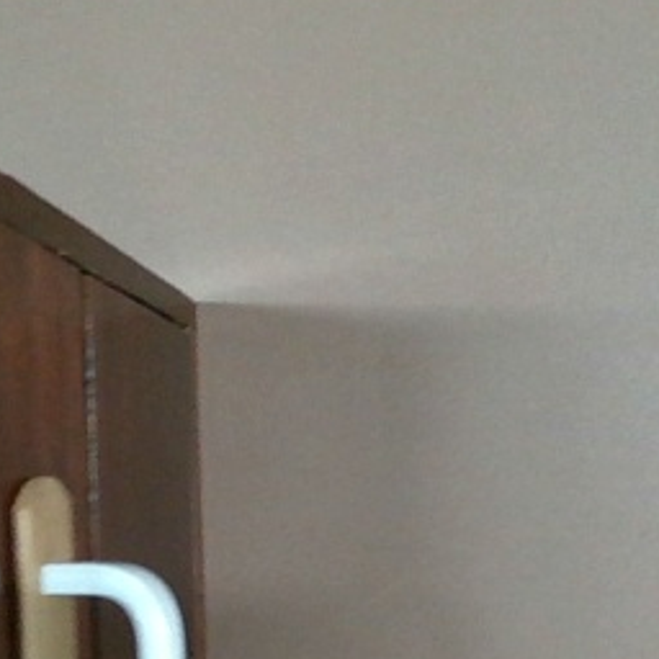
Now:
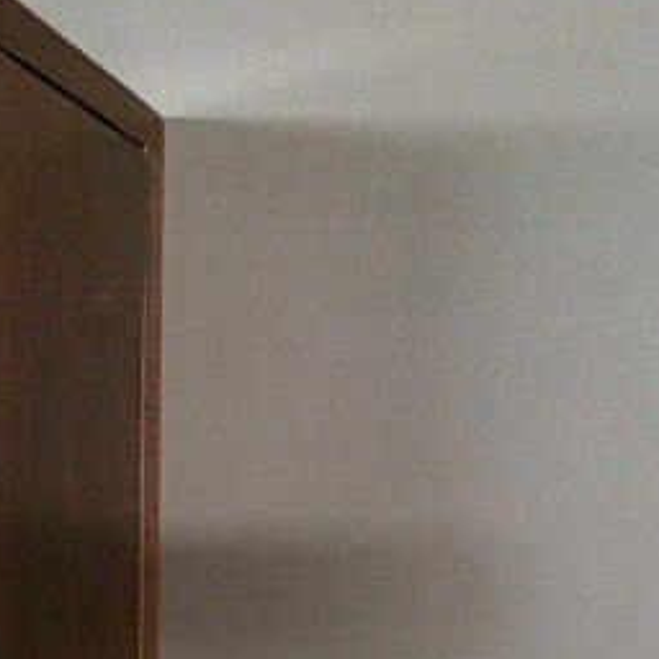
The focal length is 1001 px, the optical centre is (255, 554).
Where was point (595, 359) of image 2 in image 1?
[526, 473]
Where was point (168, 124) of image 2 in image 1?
[199, 307]
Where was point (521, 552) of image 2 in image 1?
[480, 612]
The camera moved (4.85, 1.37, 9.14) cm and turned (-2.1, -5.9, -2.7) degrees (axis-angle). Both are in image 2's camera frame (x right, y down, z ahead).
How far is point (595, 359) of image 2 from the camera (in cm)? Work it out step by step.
Match in image 1: (526, 473)
Lens distortion: small
Corrected for the turn = (526, 473) rotated by (2.1, 5.9, 2.7) degrees = (646, 448)
Shift in y = 448 - 359 = 89 px
Pixels from centre = 448 - 554 = -106 px
Depth = (focal length · move down - pixels from centre · move ahead) / shift = (1001 · 1.37 - (-106) · 9.14) / 89 = (1371.37 - (-968.84)) / 89 = 2340.21 / 89 = 26.3 cm
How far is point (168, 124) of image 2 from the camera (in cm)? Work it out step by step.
Match in image 1: (199, 307)
Lens distortion: small
Corrected for the turn = (199, 307) rotated by (2.1, 5.9, 2.7) degrees = (315, 268)
Shift in x = 315 - 168 = 147 px
Pixels from centre = 315 - 255 = 60 px
Depth = (focal length · move right - pixels from centre · move ahead) / shift = (1001 · 4.85 - 60 · 9.14) / 147 = (4854.85 - 548.4) / 147 = 4306.45 / 147 = 29.3 cm
